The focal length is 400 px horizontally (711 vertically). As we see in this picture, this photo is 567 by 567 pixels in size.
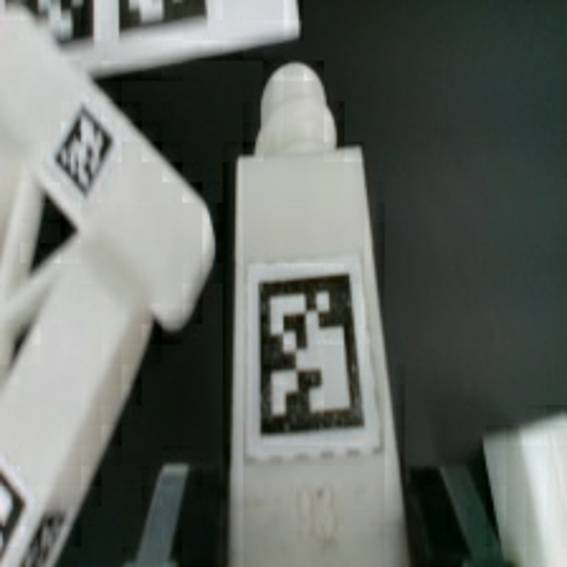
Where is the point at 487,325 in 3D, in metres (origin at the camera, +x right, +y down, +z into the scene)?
(0.096, 0.012, 0.192)

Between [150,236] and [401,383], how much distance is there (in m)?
0.119

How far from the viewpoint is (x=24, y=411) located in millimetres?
152

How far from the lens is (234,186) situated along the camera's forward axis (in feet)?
0.651

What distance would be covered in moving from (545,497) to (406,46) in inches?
5.40

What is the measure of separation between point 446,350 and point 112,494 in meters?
0.156

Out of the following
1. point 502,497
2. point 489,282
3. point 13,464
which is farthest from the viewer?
point 489,282

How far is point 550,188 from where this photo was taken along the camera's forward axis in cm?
20.5

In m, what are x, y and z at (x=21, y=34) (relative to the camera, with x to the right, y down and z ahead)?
(-0.123, -0.064, 0.184)

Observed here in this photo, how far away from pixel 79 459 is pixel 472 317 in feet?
0.582

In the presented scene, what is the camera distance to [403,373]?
0.188 metres

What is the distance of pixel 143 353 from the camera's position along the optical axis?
181mm

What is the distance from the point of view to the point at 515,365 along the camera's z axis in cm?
19.0

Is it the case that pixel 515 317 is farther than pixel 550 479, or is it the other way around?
pixel 515 317

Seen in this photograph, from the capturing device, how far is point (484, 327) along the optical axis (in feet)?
0.631

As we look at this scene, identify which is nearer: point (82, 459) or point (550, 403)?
point (82, 459)

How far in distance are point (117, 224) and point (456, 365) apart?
158 millimetres

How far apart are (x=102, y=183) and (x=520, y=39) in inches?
8.57

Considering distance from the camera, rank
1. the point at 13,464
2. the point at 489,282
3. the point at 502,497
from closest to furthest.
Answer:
1. the point at 13,464
2. the point at 502,497
3. the point at 489,282

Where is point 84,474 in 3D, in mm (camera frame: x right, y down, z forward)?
(-85, 46, 169)

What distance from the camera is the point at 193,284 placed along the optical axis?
172mm

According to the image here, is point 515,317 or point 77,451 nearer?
point 77,451

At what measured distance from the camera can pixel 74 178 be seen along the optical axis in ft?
0.571
